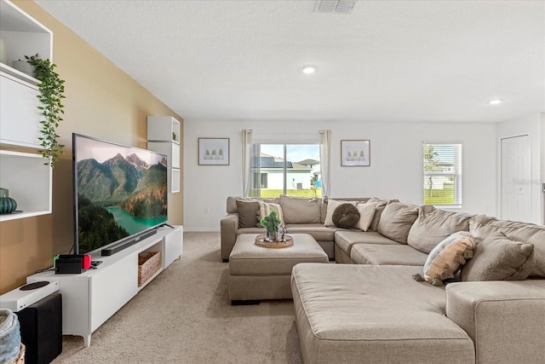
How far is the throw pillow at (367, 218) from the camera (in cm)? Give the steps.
Opposite edges: (367, 202), (367, 230)
Actual size ≈ 37.3 cm
Size in pixels = 230 − 202 = 28 px
Focal length ≈ 270 px
Depth = focal length × actual size / size in pixels = 270 × 37.3 / 28 = 359.7 cm
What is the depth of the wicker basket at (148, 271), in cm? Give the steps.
Opposite edges: (142, 253), (141, 286)
Actual size ≈ 34.0 cm
Size in pixels = √((142 − 141)² + (286 − 253)²) = 33 px
Depth = focal length × actual size / size in pixels = 270 × 34.0 / 33 = 278.2 cm
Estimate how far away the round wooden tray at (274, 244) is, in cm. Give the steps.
Opposite edges: (254, 240), (293, 243)
Actual size ≈ 38.8 cm
Size in pixels = √((293 − 254)² + (243 − 240)²) = 39 px
Depth = focal length × actual size / size in pixels = 270 × 38.8 / 39 = 268.6 cm
